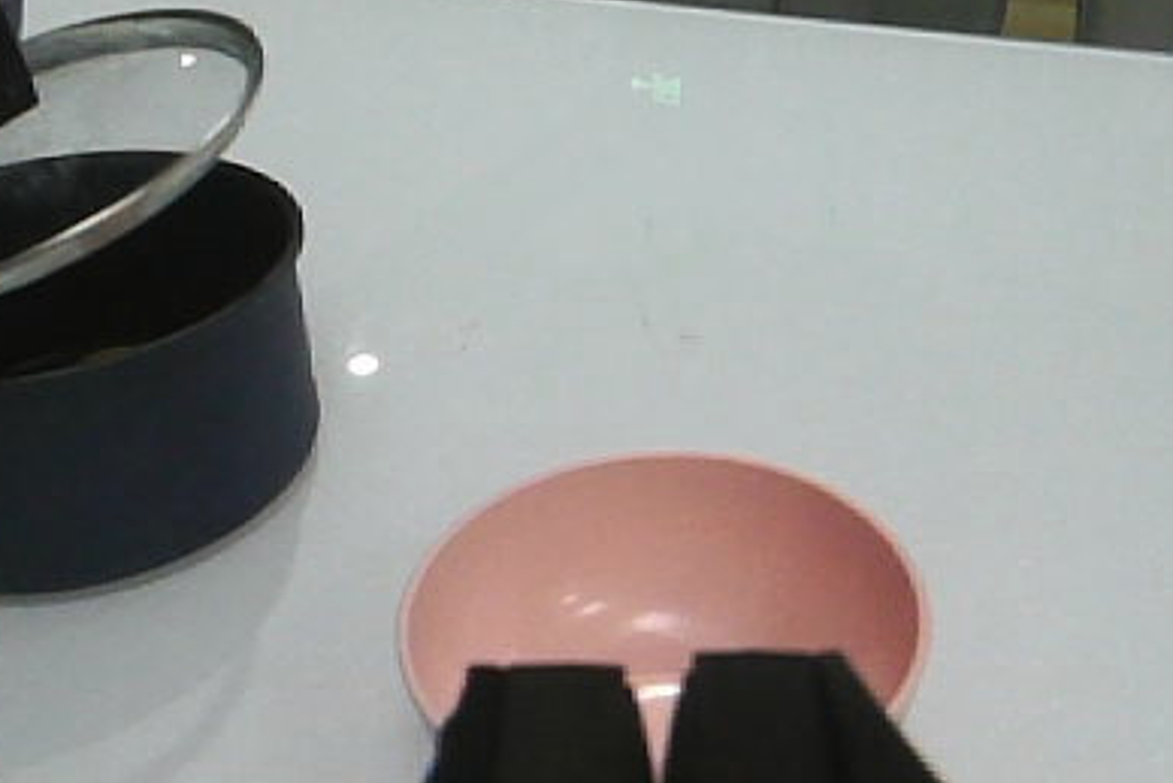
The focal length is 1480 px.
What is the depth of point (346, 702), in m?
0.43
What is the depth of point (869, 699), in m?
0.10
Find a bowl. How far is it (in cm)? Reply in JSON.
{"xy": [642, 563], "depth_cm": 43.8}
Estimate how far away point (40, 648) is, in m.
0.46
